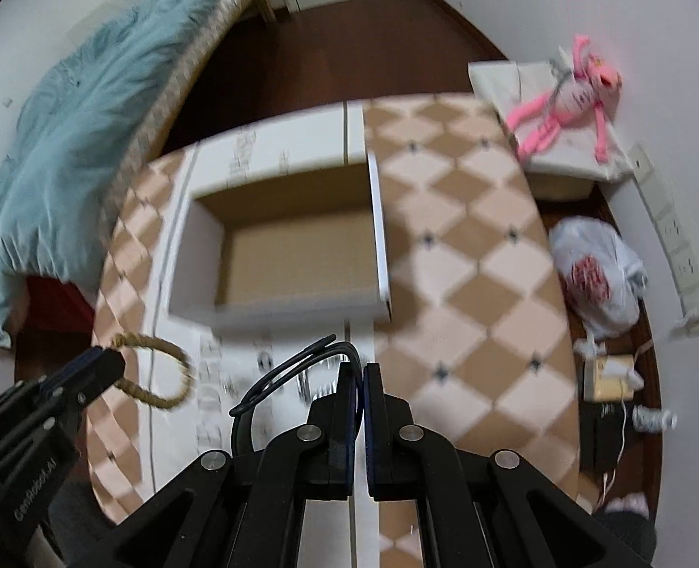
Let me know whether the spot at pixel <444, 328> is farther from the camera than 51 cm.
No

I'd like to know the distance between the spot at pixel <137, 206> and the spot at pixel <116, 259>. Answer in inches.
3.5 in

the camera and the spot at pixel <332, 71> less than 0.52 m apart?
No

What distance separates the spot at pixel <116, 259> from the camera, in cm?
35.9 cm

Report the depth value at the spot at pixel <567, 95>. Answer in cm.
50.3 cm

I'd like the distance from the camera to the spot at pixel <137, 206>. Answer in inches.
15.2 in

